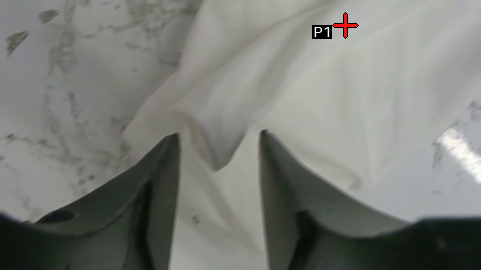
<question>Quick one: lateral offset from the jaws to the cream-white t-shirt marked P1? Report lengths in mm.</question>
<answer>It's 57 mm to the right.</answer>
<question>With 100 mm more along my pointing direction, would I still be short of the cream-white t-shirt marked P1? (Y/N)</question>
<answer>N</answer>
